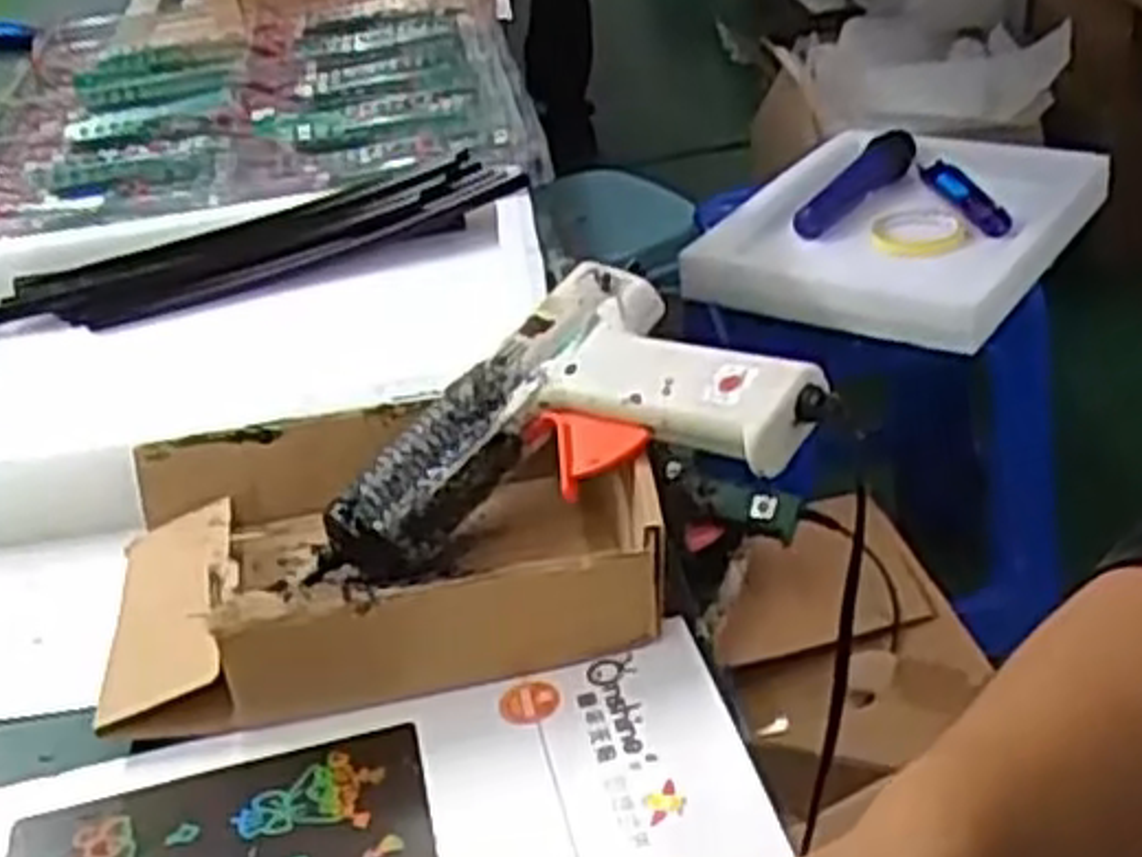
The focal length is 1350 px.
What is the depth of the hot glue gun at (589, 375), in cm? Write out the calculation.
Edge pixels: (324, 519), (828, 378)
Actual span ≈ 22.0 cm
Span in pixels = √((828 - 324)² + (519 - 378)²) = 523 px
Depth = focal length × actual span / span in pixels = 1350 × 22.0 / 523 = 56.8 cm
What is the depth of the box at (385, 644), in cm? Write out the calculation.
Edge pixels: (117, 612), (661, 519)
Actual span ≈ 22.8 cm
Span in pixels = √((661 - 117)² + (612 - 519)²) = 552 px
Depth = focal length × actual span / span in pixels = 1350 × 22.8 / 552 = 55.8 cm
